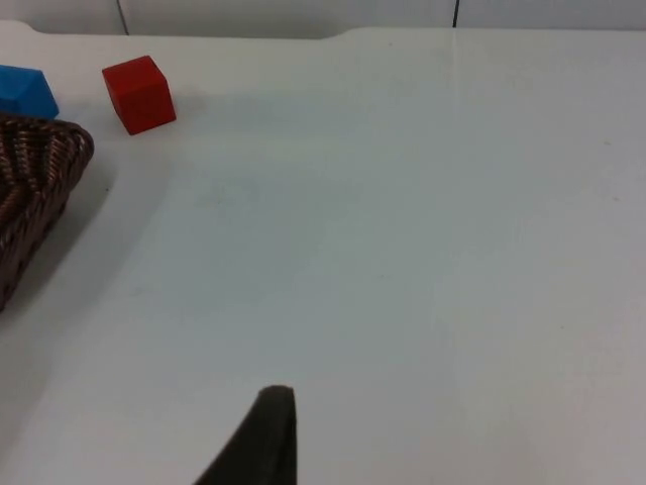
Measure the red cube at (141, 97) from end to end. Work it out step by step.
True size ≈ 6.6 cm
Edge pixels: (129, 60), (151, 127)
Size in pixels = √((151 - 129)² + (127 - 60)²) = 71 px
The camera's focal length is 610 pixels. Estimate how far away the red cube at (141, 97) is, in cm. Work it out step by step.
Distance = focal length · true size / size in pixels = 610 · 6.6 / 71 = 56.7 cm
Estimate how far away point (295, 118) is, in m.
0.622
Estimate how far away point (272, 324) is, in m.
0.461
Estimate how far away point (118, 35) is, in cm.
73.3
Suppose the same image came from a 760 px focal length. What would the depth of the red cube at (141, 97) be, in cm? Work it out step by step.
Distance = focal length · true size / size in pixels = 760 · 6.6 / 71 = 70.6 cm
